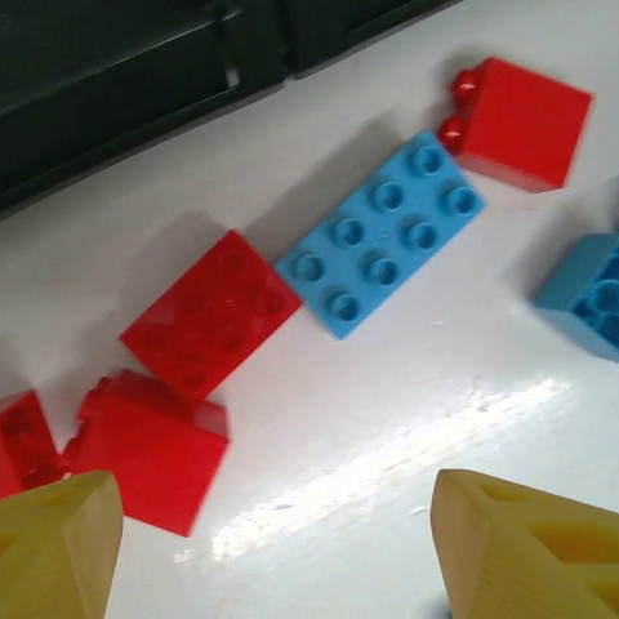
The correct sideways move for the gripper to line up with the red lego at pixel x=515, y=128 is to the right.
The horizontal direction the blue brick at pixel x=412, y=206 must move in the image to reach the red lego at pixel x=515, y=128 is right.
